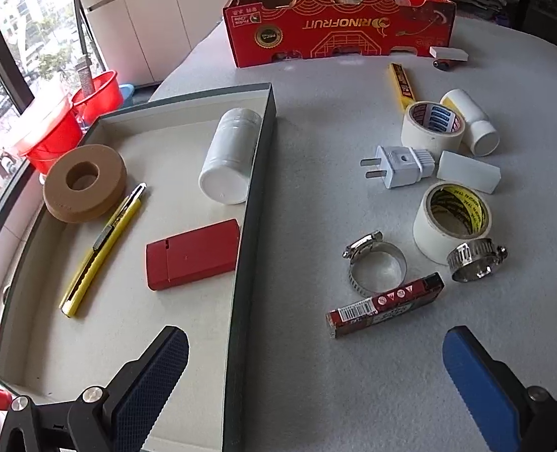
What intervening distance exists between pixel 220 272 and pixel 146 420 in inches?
4.85

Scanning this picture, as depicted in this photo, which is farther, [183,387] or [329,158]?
[329,158]

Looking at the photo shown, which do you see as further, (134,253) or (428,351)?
(134,253)

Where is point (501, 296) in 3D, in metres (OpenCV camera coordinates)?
(0.144, 0.045, 0.155)

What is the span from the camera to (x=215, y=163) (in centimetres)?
19.6

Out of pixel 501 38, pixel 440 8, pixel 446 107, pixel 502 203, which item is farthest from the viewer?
pixel 501 38

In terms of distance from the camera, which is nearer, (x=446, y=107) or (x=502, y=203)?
(x=502, y=203)

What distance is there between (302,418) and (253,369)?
0.130 ft

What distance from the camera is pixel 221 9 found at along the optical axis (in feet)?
3.401

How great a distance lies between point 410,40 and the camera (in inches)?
12.53

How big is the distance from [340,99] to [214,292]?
0.736 ft

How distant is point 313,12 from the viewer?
296 mm

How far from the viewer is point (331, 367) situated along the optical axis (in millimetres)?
154

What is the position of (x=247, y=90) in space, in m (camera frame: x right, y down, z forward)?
(-0.031, -0.126, 0.264)

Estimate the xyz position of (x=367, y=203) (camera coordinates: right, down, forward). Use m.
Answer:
(0.064, -0.016, 0.212)

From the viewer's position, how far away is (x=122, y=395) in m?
0.067

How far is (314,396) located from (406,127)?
20.8cm

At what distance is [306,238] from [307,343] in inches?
2.78

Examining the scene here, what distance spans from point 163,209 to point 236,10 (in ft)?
0.821

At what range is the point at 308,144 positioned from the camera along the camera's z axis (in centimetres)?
25.6

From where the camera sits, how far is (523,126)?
240mm

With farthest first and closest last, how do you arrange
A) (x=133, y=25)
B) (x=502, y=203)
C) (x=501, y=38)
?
(x=133, y=25) → (x=501, y=38) → (x=502, y=203)

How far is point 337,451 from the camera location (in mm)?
127
